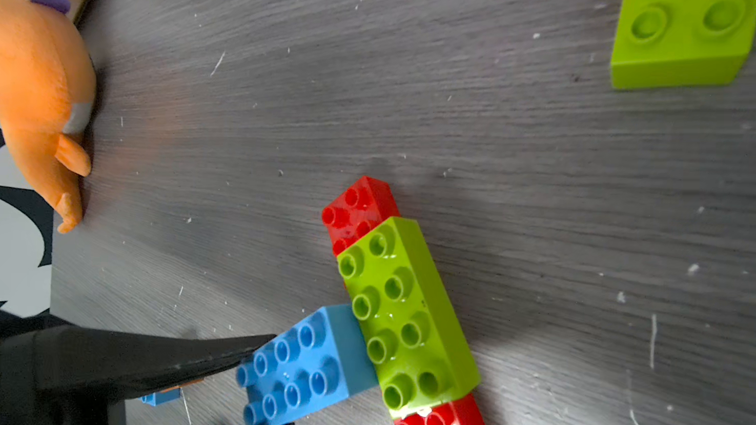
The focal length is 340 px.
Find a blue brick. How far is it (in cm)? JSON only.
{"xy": [309, 369], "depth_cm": 13.6}
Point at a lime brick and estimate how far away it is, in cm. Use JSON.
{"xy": [419, 351], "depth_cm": 12.7}
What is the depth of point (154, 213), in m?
0.335
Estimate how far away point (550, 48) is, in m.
0.133
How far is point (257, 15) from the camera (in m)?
0.238
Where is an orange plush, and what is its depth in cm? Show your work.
Location: (22, 48)
Opposite edges: (2, 128), (94, 73)
Size in the image = sqrt((94 - 2)^2 + (128 - 73)^2) = 107 px
Physical size: about 11.2 cm
Distance = focal length * physical size / size in the image = 340 * 11.2 / 107 = 35.6 cm
